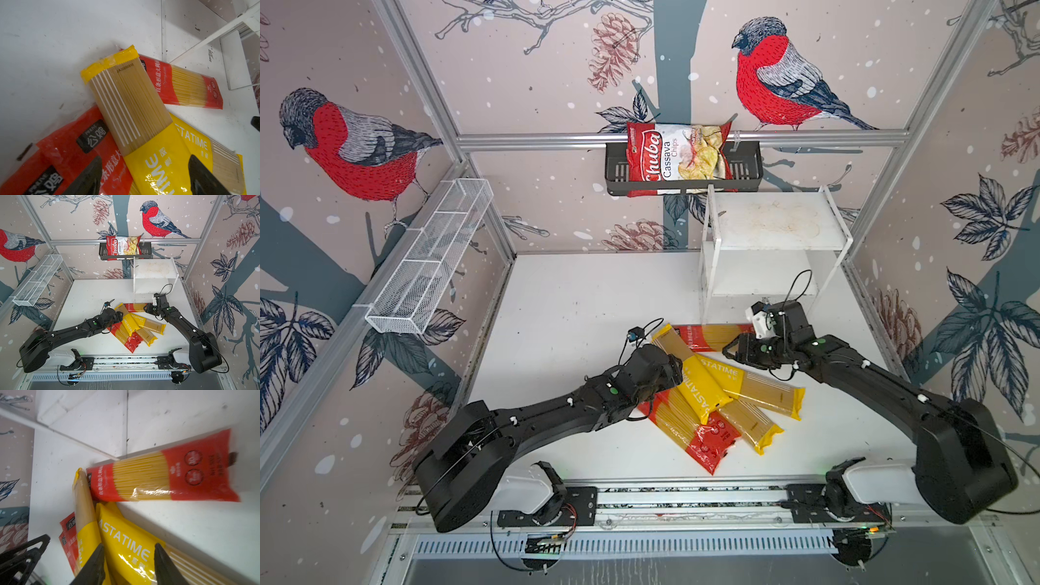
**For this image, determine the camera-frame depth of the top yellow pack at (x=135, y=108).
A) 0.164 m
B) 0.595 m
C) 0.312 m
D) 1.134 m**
A

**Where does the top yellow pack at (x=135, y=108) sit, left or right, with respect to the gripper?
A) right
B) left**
B

